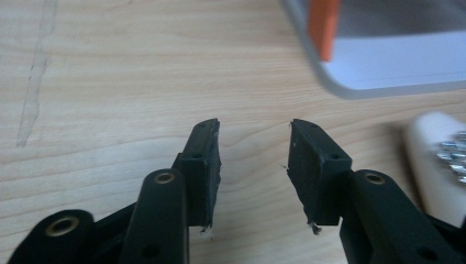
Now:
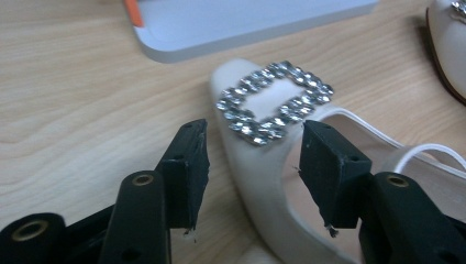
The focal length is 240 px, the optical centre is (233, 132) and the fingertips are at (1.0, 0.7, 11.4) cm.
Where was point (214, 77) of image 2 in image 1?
[419, 125]
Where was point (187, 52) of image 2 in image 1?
[368, 92]
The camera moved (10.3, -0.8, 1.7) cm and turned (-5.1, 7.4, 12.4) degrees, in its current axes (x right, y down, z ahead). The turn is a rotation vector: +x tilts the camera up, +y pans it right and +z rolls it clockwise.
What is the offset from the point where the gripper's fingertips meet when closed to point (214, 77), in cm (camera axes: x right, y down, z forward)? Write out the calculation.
In image 1: (419, 125)
Lens distortion: small
Corrected for the turn = (419, 125) rotated by (5.1, -7.4, -12.4) degrees = (368, 71)
Disparity in x = 368 - 214 = 154 px
Pixels from centre = 368 - 233 = 135 px
Depth = (focal length * move right - pixels from centre * move ahead) / disparity = (240 * 10.3 - 135 * 1.7) / 154 = (2472 - 229.5) / 154 = 2242.5 / 154 = 14.6 cm
Right of the camera = (x - centre x) * depth / focal length = (214 - 233) * 14.6 / 240 = -1.2 cm
Down from the camera = (y - centre y) * depth / focal length = (77 - 132) * 14.6 / 240 = -3.3 cm
From the fingertips = (right, down, depth) - fingertips = (-1.2, -3.3, 14.6) - (1.0, 0.7, 11.4) = (-2.2, -4.0, 3.2) cm
Would closing now pinch that exact spot? no
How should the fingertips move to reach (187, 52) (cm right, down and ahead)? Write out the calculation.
In image 1: (368, 92)
Lens distortion: small
Corrected for the turn = (368, 92) rotated by (5.1, -7.4, -12.4) degrees = (319, 49)
Disparity in x = 319 - 187 = 132 px
Pixels from centre = 319 - 233 = 86 px
Depth = (focal length * move right - pixels from centre * move ahead) / disparity = (240 * 10.3 - 86 * 1.7) / 132 = (2472 - 146.2) / 132 = 2325.8 / 132 = 17.6 cm
Right of the camera = (x - centre x) * depth / focal length = (187 - 233) * 17.6 / 240 = -3.4 cm
Down from the camera = (y - centre y) * depth / focal length = (52 - 132) * 17.6 / 240 = -5.9 cm
From the fingertips = (right, down, depth) - fingertips = (-3.4, -5.9, 17.6) - (1.0, 0.7, 11.4) = (-4.4, -6.6, 6.2) cm
Would closing now pinch that exact spot? no
